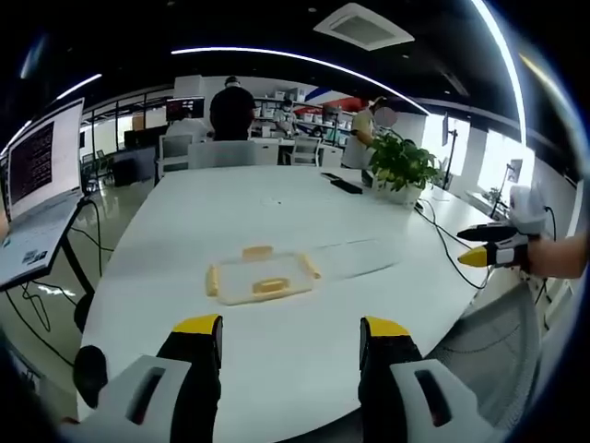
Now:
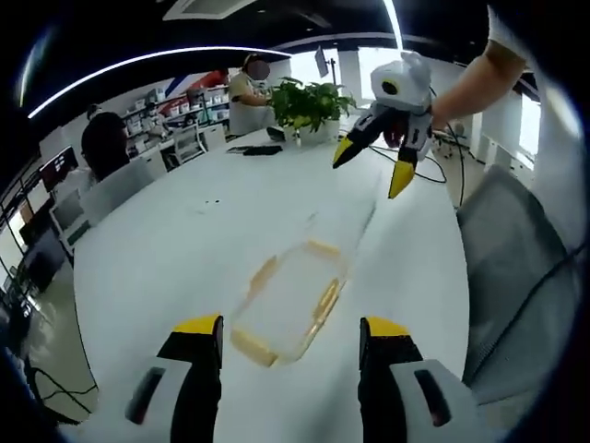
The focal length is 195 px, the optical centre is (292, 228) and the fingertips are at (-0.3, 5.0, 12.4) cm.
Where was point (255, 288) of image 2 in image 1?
[245, 258]
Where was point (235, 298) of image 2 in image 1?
[230, 257]
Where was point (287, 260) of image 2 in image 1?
[279, 259]
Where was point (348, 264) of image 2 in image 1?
[316, 285]
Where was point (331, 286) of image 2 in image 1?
[278, 280]
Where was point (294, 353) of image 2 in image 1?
[228, 301]
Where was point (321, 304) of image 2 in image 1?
[262, 284]
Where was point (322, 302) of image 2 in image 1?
[263, 283]
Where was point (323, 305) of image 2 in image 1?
[263, 287]
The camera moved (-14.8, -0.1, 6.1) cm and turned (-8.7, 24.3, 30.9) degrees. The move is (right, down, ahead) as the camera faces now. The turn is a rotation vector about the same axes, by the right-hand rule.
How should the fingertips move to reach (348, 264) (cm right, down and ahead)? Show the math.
Match in image 1: (316, 285)
Lens distortion: small
With the camera's turn undone = (316, 285) rotated by (8.7, -24.3, -30.9) degrees = (254, 257)
Shift in x = 254 − 348 = -94 px
Pixels from centre = 254 − 292 = -38 px
Depth = (focal length × move right − pixels from centre × move ahead) / shift = (195 × (-14.8) − (-38) × 6.1) / (-94) = (-2886 − (-231.8)) / (-94) = -2654.2 / (-94) = 28.2 cm
Right of the camera ≈ 8.5 cm
Down from the camera ≈ 5.4 cm
From the fingertips = (right, down, depth) − fingertips = (8.5, 5.4, 28.2) − (-0.3, 5.0, 12.4) = (8.8, 0.4, 15.8) cm
Is that point where the fingertips would close? no
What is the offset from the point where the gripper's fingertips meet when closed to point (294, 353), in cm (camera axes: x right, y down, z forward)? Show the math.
Match in image 1: (228, 301)
Lens distortion: significant, but it mostly cancels in the depth
With the camera's turn undone = (228, 301) rotated by (8.7, -24.3, -30.9) degrees = (179, 330)
Shift in x = 179 − 294 = -115 px
Pixels from centre = 179 − 292 = -113 px
Depth = (focal length × move right − pixels from centre × move ahead) / shift = (195 × (-14.8) − (-113) × 6.1) / (-115) = (-2886 − (-689.3)) / (-115) = -2196.7 / (-115) = 19.1 cm
Right of the camera ≈ 0.3 cm
Down from the camera ≈ 14.3 cm
From the fingertips = (right, down, depth) − fingertips = (0.3, 14.3, 19.1) − (-0.3, 5.0, 12.4) = (0.6, 9.3, 6.7) cm
Is that point where the fingertips would close? no
